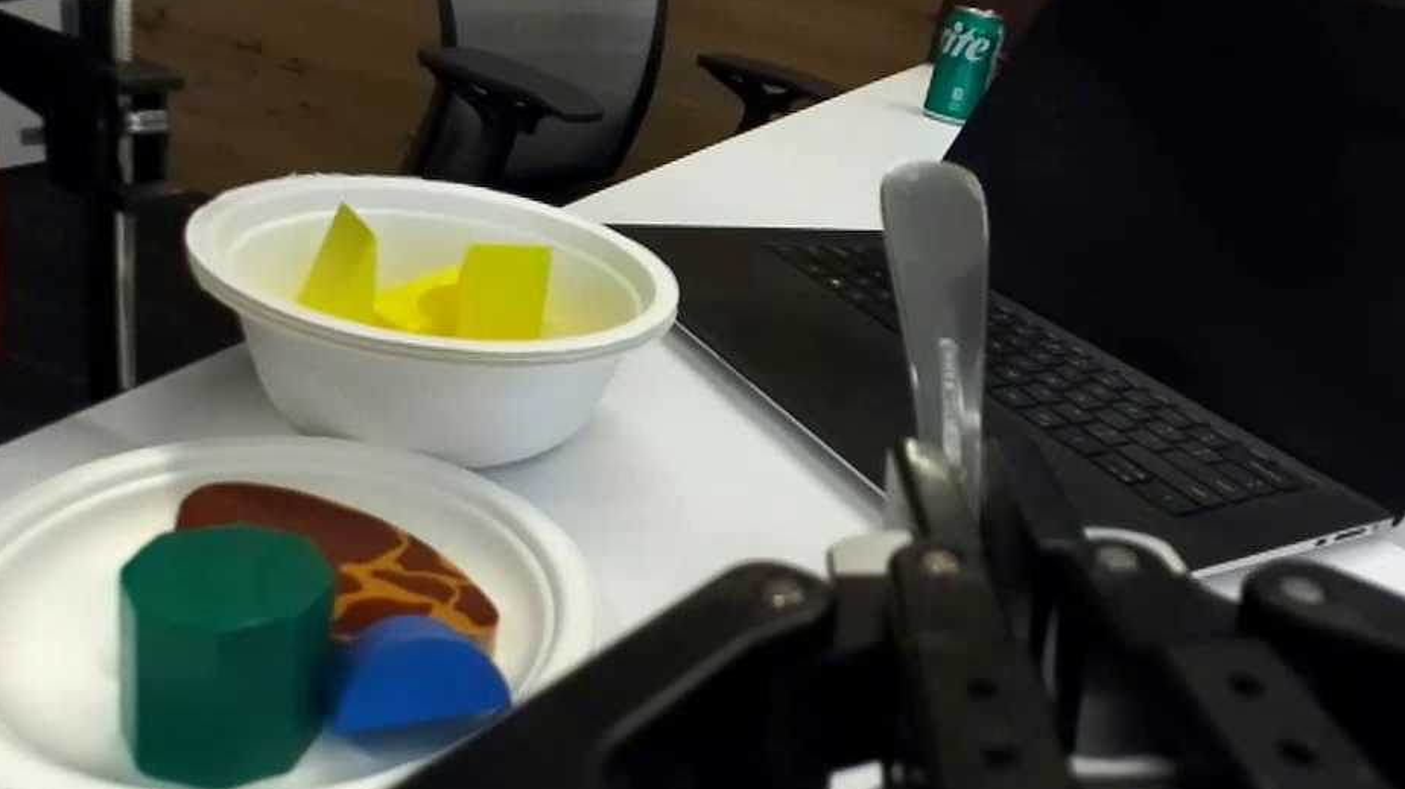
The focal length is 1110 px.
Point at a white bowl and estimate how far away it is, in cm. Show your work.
Position in the image: (481, 403)
Edge pixels: (191, 266), (619, 358)
Size in pixels = √((619 − 191)² + (358 − 266)²) = 438 px
Physical size ≈ 12.3 cm
Distance = focal length × physical size ÷ size in pixels = 1110 × 12.3 ÷ 438 = 31.2 cm
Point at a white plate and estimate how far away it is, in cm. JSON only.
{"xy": [0, 672], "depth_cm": 23.7}
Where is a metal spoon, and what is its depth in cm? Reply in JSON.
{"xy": [934, 198], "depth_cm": 18.2}
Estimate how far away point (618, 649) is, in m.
0.111
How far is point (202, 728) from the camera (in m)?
0.218
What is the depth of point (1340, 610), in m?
0.116
